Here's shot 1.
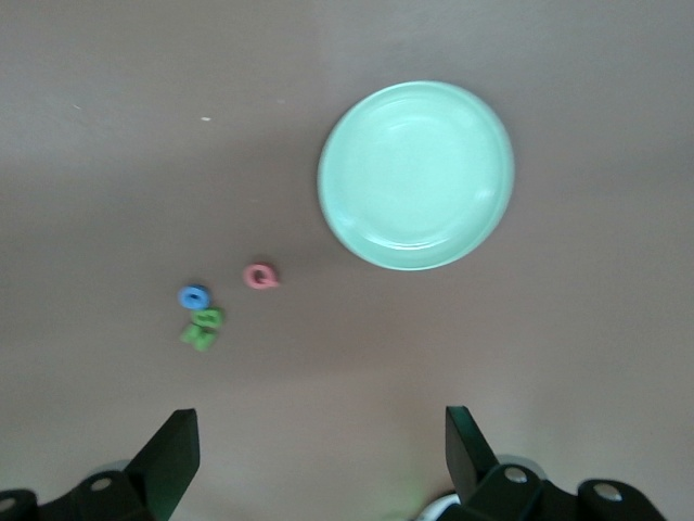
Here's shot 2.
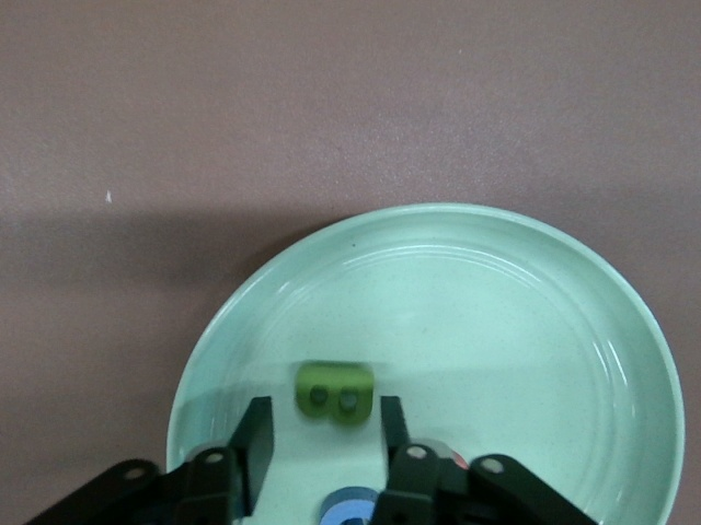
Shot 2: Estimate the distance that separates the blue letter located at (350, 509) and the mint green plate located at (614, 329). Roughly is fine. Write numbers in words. thirteen centimetres
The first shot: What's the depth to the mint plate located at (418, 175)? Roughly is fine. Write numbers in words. forty-six centimetres
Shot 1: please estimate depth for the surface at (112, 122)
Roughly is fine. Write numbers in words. forty-four centimetres
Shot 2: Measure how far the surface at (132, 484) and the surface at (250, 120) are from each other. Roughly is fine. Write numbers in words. thirteen centimetres
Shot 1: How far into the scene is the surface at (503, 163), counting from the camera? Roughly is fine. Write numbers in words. forty-three centimetres
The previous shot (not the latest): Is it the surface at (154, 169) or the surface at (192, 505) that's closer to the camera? the surface at (154, 169)
